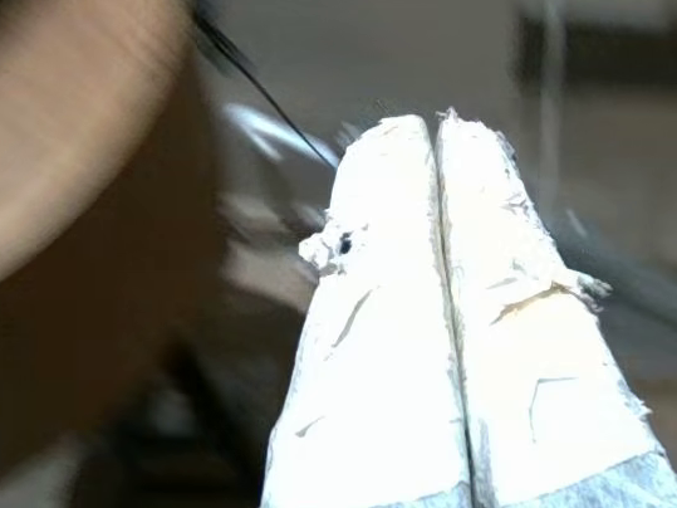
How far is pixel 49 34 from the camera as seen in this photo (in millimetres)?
423

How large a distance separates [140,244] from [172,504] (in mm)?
539

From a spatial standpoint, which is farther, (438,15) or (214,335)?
(214,335)

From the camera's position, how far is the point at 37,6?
1.429 ft

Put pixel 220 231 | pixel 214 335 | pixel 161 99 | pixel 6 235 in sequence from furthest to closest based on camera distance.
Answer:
pixel 214 335 → pixel 220 231 → pixel 161 99 → pixel 6 235

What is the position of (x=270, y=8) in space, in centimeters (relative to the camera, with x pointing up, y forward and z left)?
(22.3, 72.0, 6.2)

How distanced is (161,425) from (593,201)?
0.53 m

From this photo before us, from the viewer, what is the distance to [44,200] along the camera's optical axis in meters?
0.35

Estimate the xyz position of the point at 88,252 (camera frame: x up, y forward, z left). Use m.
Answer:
(0.001, 0.379, 0.116)

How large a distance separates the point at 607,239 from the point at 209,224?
566 mm

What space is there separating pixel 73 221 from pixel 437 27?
43.7cm

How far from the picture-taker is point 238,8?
729mm

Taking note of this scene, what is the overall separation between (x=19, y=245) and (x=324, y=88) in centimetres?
49.6

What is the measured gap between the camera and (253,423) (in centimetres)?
92.4

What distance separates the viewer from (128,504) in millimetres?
879

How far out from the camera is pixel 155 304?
1.472ft

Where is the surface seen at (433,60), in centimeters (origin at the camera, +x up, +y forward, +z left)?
(17.9, 73.4, -8.8)

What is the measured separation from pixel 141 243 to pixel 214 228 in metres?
0.09

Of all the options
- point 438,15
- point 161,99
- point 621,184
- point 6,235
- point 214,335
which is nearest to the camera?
point 6,235

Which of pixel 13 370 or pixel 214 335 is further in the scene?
pixel 214 335

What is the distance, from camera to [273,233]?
1.02 metres

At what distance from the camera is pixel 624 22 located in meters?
0.65
